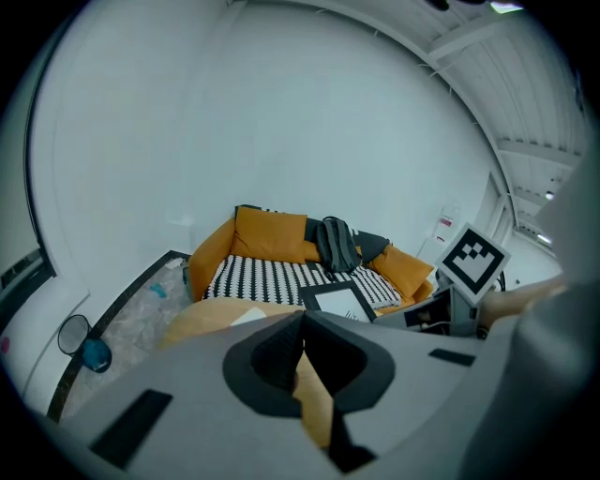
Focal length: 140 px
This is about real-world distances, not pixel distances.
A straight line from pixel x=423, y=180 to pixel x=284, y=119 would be 59.5 inches long.
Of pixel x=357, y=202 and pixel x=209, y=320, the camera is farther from pixel x=357, y=202.
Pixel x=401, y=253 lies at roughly 45.7 inches from the camera.
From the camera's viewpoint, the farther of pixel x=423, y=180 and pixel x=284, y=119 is pixel x=423, y=180.
